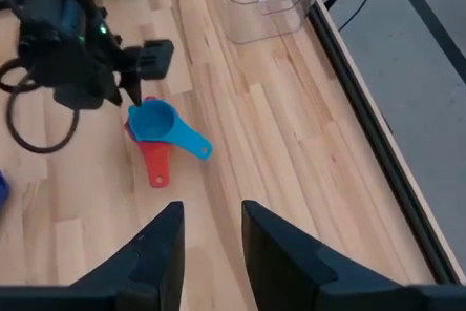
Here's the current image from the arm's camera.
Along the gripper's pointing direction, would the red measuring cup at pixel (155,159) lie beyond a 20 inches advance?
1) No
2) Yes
1) No
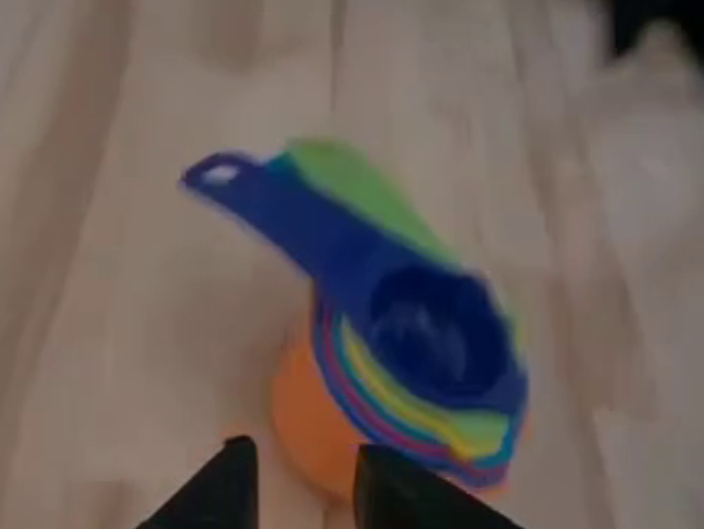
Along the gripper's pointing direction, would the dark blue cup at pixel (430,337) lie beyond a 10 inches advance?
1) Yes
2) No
2) No
